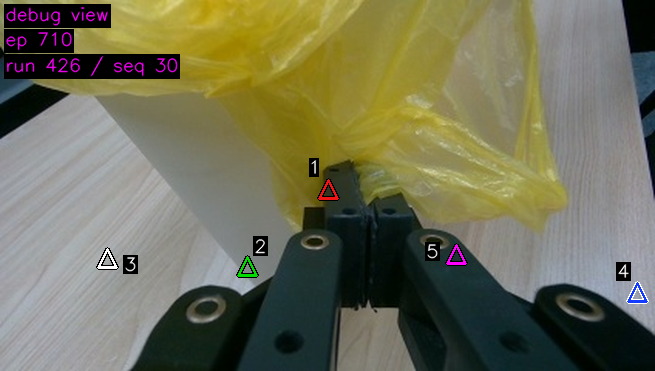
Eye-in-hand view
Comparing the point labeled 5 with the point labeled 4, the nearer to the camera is the point labeled 5.
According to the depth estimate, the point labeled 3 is 23.4 cm from the camera.
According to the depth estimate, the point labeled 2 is 17.2 cm from the camera.
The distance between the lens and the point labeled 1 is 9.6 cm.
